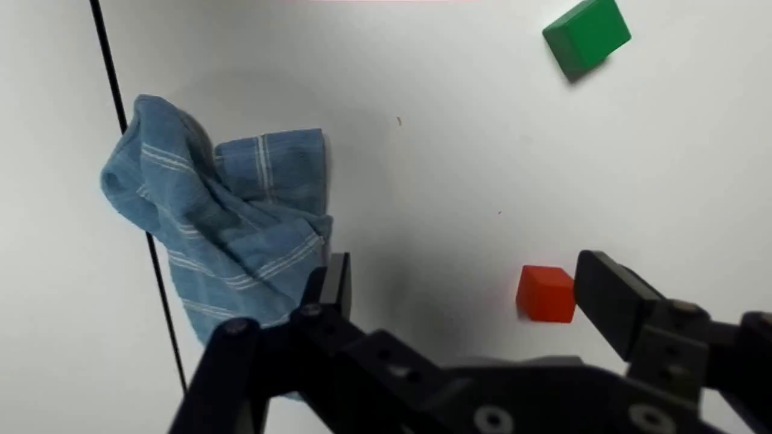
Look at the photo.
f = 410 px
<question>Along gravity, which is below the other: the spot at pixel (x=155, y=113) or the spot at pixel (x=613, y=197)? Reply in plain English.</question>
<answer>Of the spot at pixel (x=155, y=113) and the spot at pixel (x=613, y=197), the spot at pixel (x=613, y=197) is lower.</answer>
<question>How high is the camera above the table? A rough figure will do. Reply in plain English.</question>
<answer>The camera is 46 cm above the table.</answer>
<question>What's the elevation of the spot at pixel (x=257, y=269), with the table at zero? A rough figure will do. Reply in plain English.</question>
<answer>Relative to the table, the height of the spot at pixel (x=257, y=269) is 7 cm.</answer>
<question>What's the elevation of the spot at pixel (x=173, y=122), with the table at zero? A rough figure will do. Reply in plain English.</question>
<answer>The spot at pixel (x=173, y=122) is 6 cm above the table.</answer>
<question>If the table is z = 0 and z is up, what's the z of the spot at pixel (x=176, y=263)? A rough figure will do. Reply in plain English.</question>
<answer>Measured up from the table, the spot at pixel (x=176, y=263) is at 7 cm.</answer>
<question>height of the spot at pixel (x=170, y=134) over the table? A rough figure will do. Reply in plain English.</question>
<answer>Measured up from the table, the spot at pixel (x=170, y=134) is at 7 cm.</answer>
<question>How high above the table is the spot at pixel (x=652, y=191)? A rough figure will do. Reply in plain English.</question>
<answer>Measured up from the table, the spot at pixel (x=652, y=191) is at 0 cm.</answer>
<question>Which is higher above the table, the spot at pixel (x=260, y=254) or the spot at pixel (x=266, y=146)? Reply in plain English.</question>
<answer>Of the spot at pixel (x=260, y=254) and the spot at pixel (x=266, y=146), the spot at pixel (x=260, y=254) is higher.</answer>
